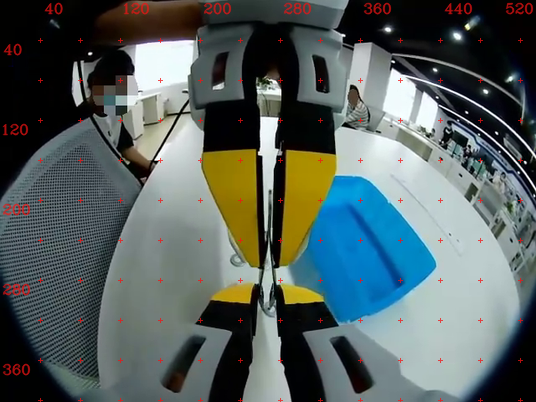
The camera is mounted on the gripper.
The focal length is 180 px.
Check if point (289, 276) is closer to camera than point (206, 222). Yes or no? yes
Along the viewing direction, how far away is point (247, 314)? 69mm
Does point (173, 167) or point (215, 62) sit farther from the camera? point (173, 167)
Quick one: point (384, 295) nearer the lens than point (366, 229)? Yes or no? yes
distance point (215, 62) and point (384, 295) 241mm
